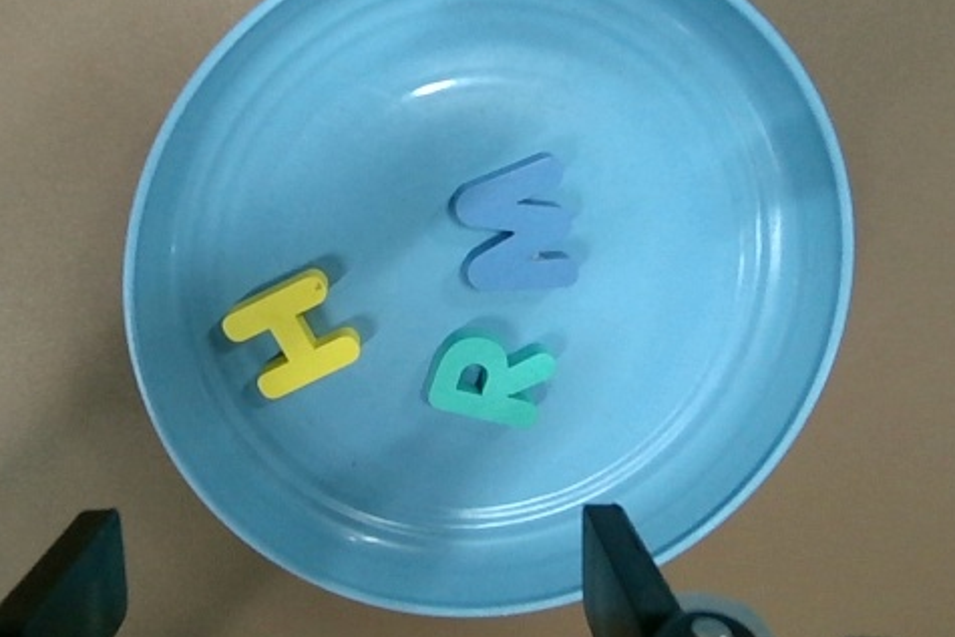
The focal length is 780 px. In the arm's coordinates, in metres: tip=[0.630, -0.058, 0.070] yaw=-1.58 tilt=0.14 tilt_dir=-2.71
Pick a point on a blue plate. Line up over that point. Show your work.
Blue plate: pixel (457, 49)
Spot straight below the gripper: (353, 379)
Error right in the picture ≈ 0.030 m
Error up in the picture ≈ 0.095 m
Picture right, in the arm's axes = (cos(yaw), sin(yaw)) = (cos(-1.58), sin(-1.58)) = (-0.009, -1.000)
Picture up, in the arm's axes = (-sin(yaw), cos(yaw)) = (1.000, -0.009)
Move = error right × picture right + error up × picture up = 0.030 × (-0.009, -1.000) + 0.095 × (1.000, -0.009) = (0.095, -0.031) m
Goal = tip + move = (0.630, -0.058) + (0.095, -0.031) = (0.725, -0.089) m
Length of the move = √(0.095² + (-0.031)²) = 0.100 m
Lined up before moving (within 0.02 m)? 0.100 ≥ 0.02, so no
